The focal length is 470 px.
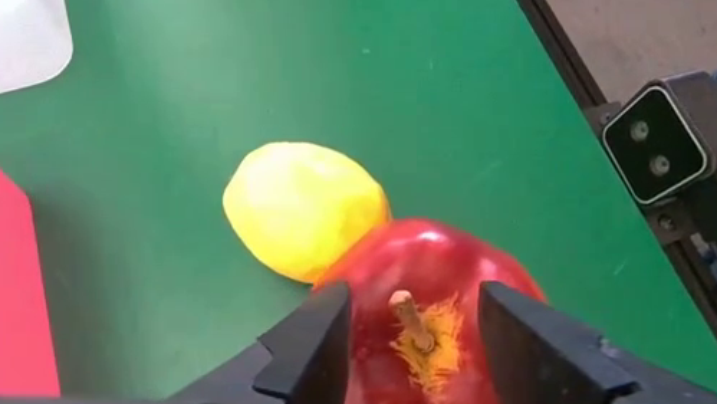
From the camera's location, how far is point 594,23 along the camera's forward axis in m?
1.298

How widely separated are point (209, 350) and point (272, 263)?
4.9 cm

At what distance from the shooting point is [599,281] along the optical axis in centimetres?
20.4

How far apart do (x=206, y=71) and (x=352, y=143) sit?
8.8cm

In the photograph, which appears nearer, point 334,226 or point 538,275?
point 334,226

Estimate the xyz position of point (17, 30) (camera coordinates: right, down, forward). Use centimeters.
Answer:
(-14.6, -7.3, 20.8)

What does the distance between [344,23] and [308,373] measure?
0.760ft

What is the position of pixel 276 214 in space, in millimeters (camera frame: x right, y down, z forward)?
(-29, 5, 168)

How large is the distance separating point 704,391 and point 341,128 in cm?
19.6

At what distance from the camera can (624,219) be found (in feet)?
0.705

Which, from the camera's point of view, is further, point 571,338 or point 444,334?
point 444,334

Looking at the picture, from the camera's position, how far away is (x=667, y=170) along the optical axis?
19.7 centimetres

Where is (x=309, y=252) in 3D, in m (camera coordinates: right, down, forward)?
(-0.018, 0.019, 0.172)

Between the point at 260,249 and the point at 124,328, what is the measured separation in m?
0.075

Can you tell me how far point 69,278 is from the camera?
0.672 feet

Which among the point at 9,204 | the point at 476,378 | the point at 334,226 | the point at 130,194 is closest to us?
the point at 476,378

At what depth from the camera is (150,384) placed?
18.8 centimetres

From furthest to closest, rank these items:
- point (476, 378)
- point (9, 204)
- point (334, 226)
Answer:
point (9, 204)
point (334, 226)
point (476, 378)

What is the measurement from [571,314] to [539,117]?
101 millimetres

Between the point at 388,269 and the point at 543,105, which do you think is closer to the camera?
the point at 388,269

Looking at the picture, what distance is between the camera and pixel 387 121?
23.7 cm

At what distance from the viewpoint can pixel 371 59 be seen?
9.93 inches

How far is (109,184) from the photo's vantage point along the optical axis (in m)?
0.223
